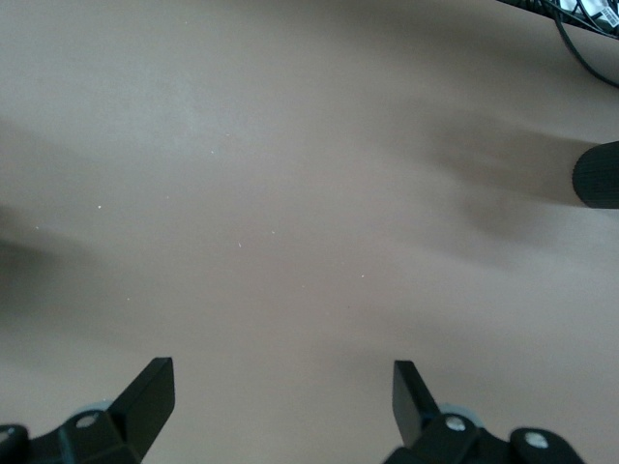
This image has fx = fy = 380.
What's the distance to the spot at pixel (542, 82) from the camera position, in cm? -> About 54.5 cm.
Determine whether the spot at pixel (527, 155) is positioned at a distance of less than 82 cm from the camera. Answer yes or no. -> Yes.
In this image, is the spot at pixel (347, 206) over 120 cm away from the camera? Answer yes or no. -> No.
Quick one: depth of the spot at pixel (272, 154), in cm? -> About 55.6 cm.
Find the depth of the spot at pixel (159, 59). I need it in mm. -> About 545 mm.
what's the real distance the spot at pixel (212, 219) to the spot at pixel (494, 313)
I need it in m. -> About 0.456 m.
